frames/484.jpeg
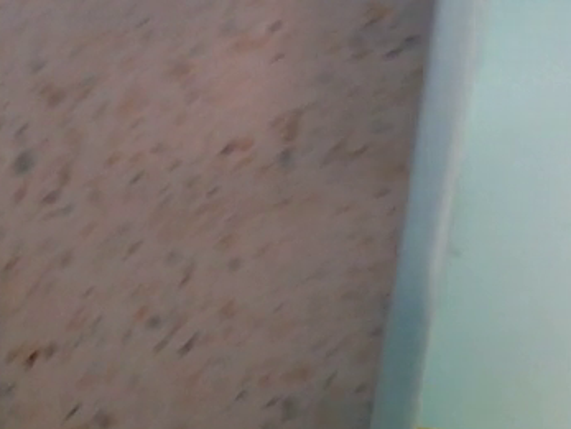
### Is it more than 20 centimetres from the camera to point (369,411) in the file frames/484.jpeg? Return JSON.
{"estimate": false}

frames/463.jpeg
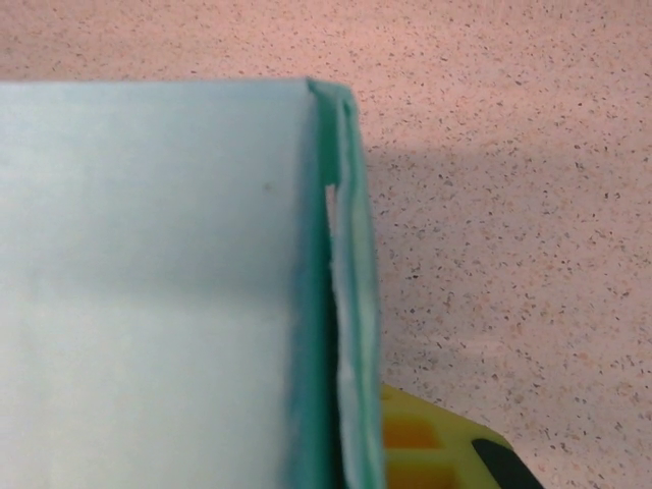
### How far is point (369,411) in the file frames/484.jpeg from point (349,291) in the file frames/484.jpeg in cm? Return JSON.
{"estimate_cm": 2.2}

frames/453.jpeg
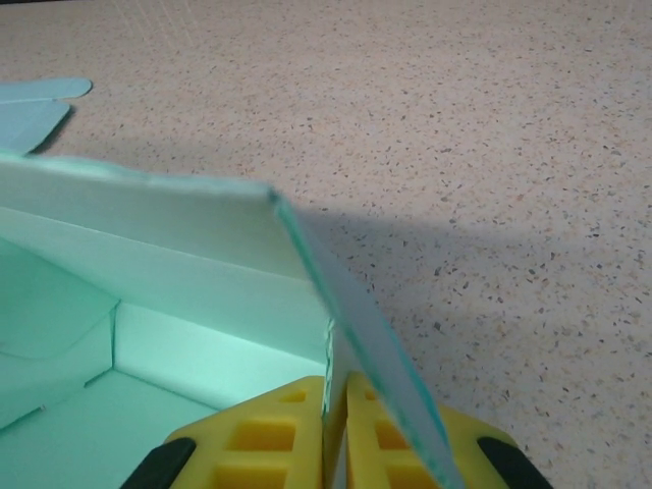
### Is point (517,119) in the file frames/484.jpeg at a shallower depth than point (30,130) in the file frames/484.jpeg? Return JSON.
{"estimate": true}

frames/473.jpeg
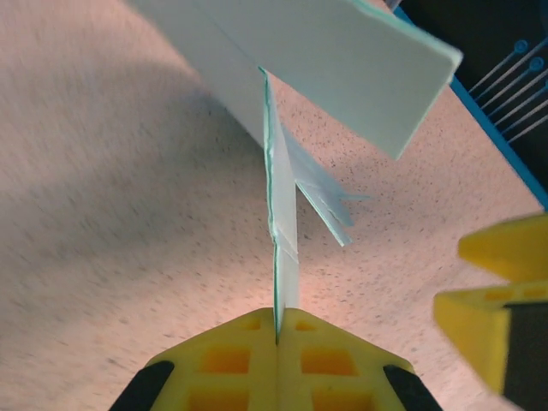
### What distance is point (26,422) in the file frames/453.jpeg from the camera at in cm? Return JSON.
{"estimate_cm": 17.2}

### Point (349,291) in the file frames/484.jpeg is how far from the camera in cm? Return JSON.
{"estimate_cm": 11.9}

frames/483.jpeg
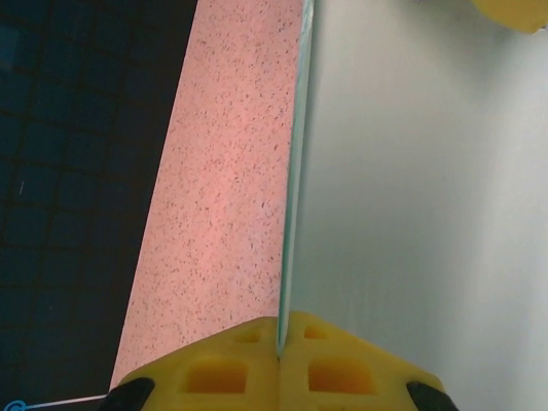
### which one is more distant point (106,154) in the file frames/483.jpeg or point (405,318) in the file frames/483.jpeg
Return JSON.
{"estimate": "point (106,154) in the file frames/483.jpeg"}

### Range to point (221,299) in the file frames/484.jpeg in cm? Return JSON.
{"estimate_cm": 12.4}

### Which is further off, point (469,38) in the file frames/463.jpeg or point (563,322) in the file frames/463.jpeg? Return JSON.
{"estimate": "point (469,38) in the file frames/463.jpeg"}

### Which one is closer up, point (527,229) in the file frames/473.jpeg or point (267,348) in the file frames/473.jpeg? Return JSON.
{"estimate": "point (267,348) in the file frames/473.jpeg"}

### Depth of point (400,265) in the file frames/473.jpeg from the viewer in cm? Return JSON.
{"estimate_cm": 34.8}

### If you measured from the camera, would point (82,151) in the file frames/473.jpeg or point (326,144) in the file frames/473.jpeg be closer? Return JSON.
{"estimate": "point (82,151) in the file frames/473.jpeg"}

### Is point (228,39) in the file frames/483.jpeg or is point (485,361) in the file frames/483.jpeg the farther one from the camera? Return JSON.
{"estimate": "point (228,39) in the file frames/483.jpeg"}

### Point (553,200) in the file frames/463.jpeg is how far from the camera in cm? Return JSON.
{"estimate_cm": 24.2}

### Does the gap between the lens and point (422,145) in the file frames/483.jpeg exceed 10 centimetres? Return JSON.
{"estimate": true}

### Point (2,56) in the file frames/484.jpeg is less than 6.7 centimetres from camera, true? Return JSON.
{"estimate": false}

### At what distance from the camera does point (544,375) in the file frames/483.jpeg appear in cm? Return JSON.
{"estimate_cm": 15.9}

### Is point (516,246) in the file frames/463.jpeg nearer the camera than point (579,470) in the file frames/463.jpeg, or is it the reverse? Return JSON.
{"estimate": "point (579,470) in the file frames/463.jpeg"}

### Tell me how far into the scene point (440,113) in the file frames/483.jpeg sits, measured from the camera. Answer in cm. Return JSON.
{"estimate_cm": 16.2}

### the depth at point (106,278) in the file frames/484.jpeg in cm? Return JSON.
{"estimate_cm": 13.0}

